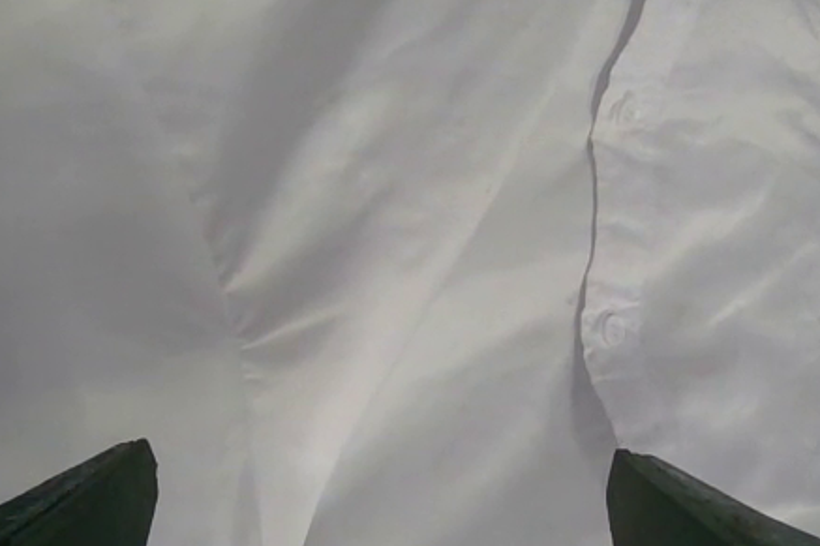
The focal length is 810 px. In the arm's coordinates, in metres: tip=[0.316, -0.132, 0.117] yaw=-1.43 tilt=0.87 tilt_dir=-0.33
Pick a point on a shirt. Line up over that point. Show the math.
Shirt: at (396, 205)
Spot straight below the gripper: (248, 406)
Gap right in the picture ~ 0.044 m
Gap up in the picture ~ 0.054 m
Picture right, in the arm's axes = (cos(yaw), sin(yaw)) = (cos(-1.43), sin(-1.43)) = (0.140, -0.990)
Picture up, in the arm's axes = (-sin(yaw), cos(yaw)) = (0.990, 0.140)
Move = gap right * picture right + gap up * picture up = 0.044 * (0.140, -0.990) + 0.054 * (0.990, 0.140) = (0.060, -0.036) m
Target = tip + move = (0.316, -0.132) + (0.060, -0.036) = (0.376, -0.168) m
Distance to move = sqrt(0.060**2 + (-0.036)**2) = 0.070 m
Lined up to begin with (within 0.02 m)? 0.070 >= 0.02, so no
